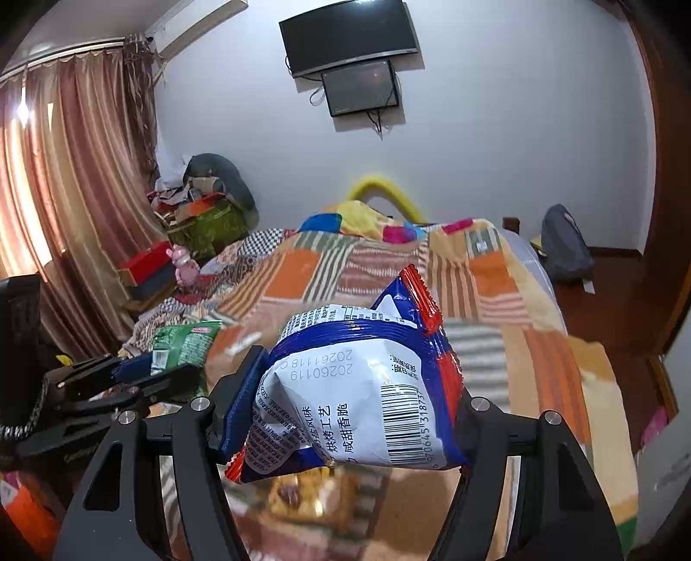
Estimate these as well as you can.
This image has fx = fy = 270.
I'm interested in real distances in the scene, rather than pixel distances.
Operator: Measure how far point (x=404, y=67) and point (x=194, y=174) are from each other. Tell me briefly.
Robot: Roughly 153.1 cm in a straight line.
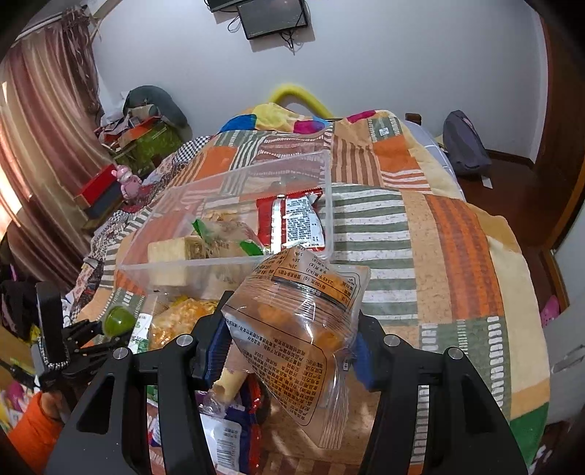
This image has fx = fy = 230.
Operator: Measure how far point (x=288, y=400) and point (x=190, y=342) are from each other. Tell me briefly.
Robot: Roughly 4.5 cm in a straight line.
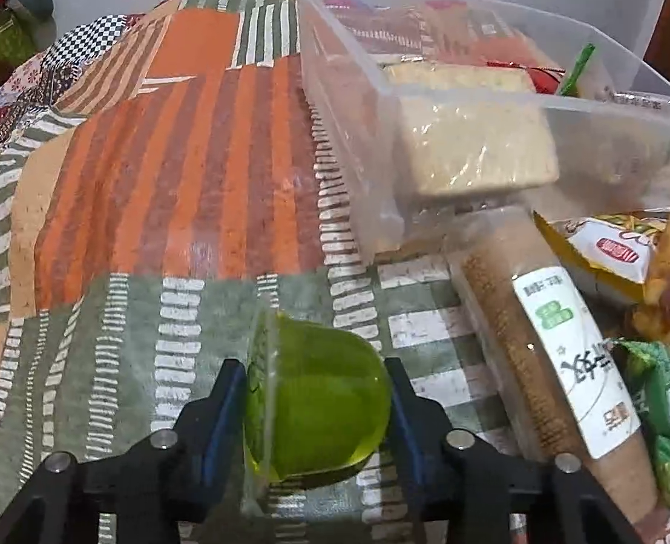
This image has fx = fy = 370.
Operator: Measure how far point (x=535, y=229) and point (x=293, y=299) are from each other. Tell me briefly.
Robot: Roughly 9.4 cm in a straight line.
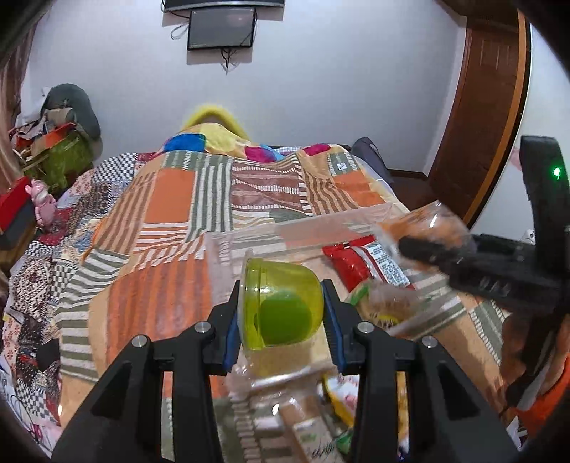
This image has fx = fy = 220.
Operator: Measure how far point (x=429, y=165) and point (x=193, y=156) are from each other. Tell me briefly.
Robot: Roughly 226.7 cm in a straight line.
